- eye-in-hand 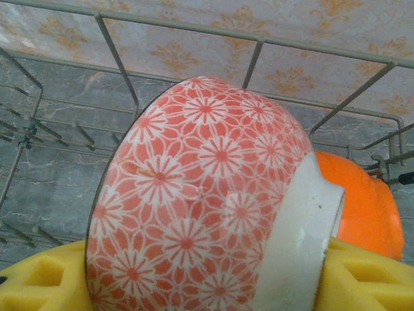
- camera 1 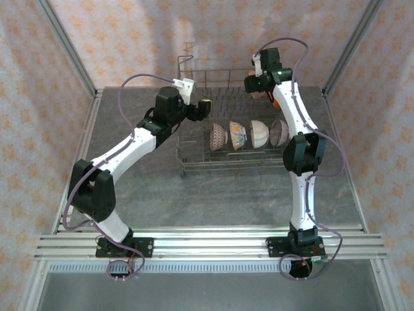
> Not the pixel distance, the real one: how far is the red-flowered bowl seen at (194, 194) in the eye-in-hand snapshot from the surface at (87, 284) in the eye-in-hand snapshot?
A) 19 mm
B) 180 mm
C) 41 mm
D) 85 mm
C)
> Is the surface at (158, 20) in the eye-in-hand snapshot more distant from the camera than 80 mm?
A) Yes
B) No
A)
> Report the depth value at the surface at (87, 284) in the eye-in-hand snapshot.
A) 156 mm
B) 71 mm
B)
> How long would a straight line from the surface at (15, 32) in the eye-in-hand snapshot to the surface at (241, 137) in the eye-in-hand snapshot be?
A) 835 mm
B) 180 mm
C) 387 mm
C)
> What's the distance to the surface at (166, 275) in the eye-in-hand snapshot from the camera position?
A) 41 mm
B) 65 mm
B)
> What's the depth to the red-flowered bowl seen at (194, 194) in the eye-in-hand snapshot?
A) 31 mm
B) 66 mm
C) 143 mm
B)
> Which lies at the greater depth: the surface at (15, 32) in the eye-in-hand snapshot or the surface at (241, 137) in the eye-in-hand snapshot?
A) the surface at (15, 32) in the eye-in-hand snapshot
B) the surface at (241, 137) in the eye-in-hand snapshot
A)
